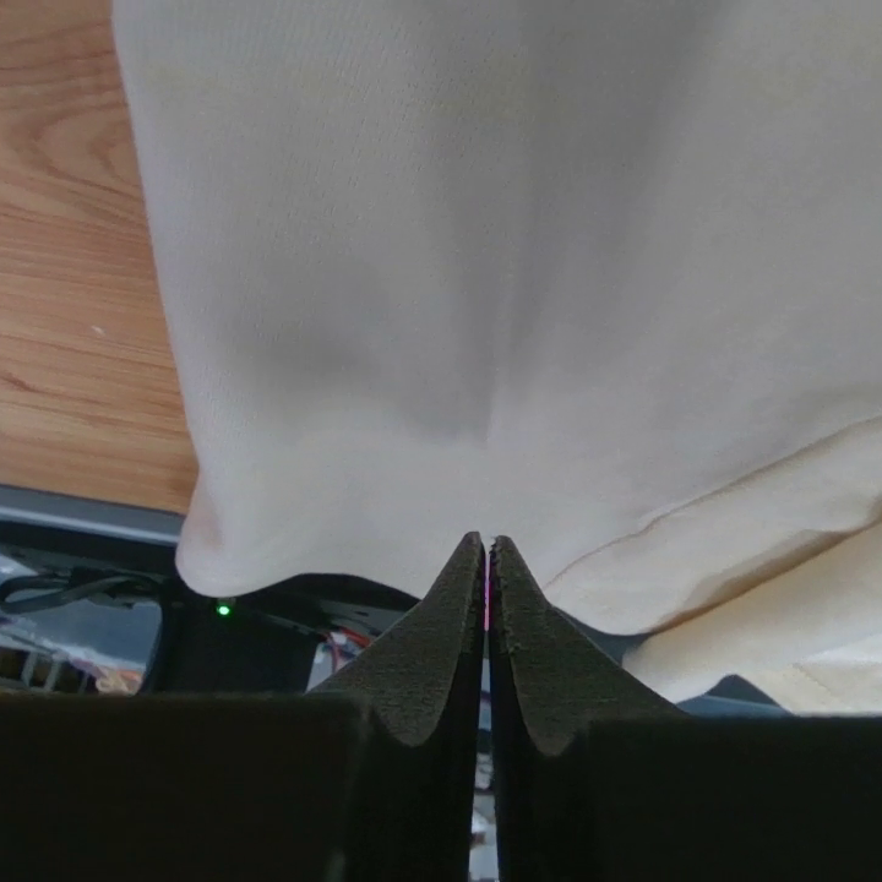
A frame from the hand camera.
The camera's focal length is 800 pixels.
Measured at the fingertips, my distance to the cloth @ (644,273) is 62 mm.
